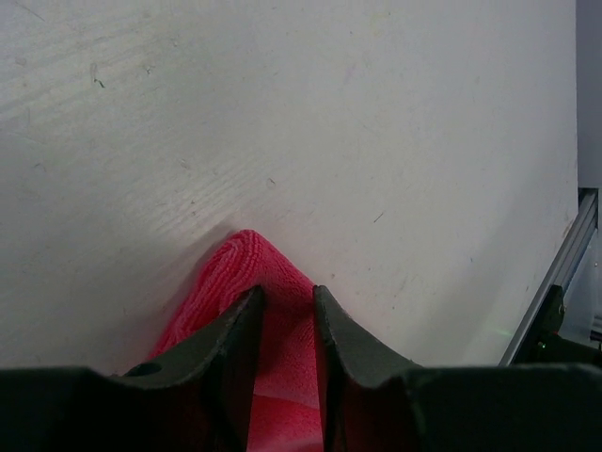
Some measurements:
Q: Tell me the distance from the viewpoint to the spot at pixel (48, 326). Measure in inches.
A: 5 inches
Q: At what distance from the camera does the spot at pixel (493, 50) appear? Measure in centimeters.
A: 29 centimeters
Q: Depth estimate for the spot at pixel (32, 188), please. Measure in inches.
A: 4 inches
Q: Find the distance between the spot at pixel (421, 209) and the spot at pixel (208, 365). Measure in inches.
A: 8 inches
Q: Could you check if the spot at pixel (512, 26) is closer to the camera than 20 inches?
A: yes
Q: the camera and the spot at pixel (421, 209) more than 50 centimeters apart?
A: no
